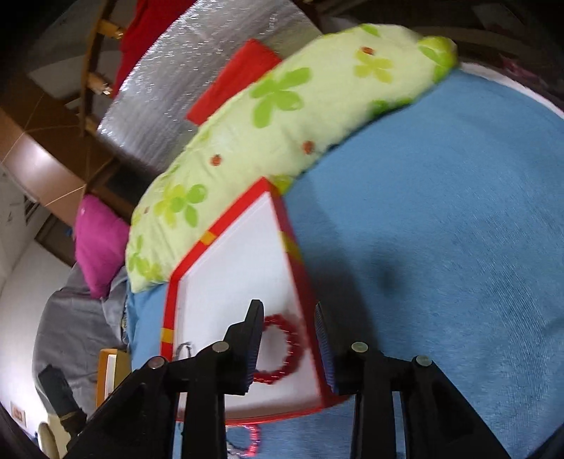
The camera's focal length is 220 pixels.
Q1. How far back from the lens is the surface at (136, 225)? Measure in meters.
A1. It's 0.442m away.

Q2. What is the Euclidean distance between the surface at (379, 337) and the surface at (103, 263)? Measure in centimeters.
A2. approx 94.5cm

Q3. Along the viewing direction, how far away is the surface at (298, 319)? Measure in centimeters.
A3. 17.5cm from the camera.

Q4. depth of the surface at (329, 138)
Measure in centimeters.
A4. 24.6cm.

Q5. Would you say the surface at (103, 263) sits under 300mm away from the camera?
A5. no

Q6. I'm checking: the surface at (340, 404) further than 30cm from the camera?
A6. no

